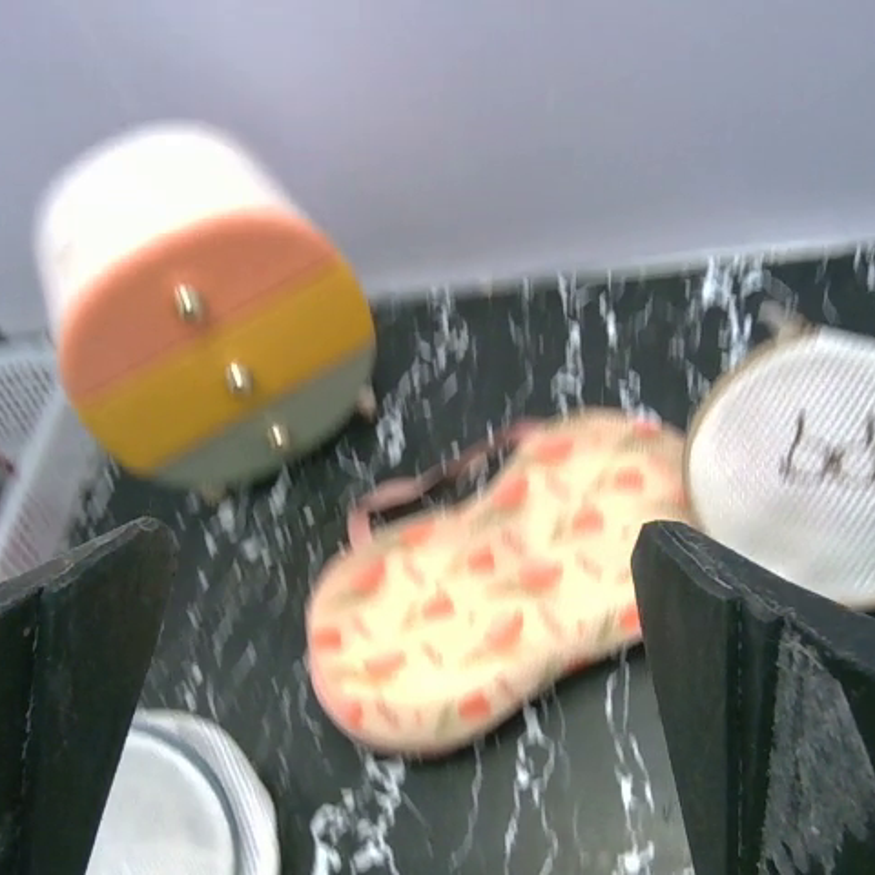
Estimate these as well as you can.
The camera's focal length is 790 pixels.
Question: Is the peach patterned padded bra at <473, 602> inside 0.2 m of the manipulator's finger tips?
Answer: no

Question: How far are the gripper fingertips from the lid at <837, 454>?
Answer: 0.375 m

